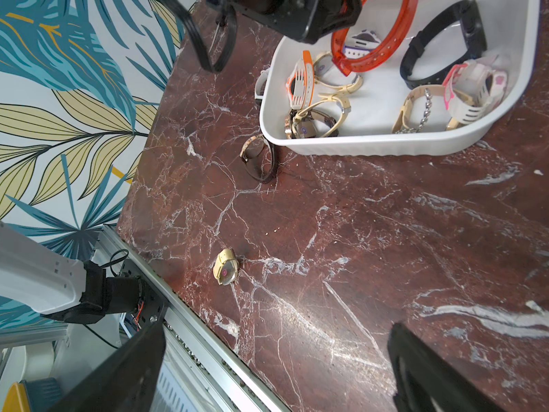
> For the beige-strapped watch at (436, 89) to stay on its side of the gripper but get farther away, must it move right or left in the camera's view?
right
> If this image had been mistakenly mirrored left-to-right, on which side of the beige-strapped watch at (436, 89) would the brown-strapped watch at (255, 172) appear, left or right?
right
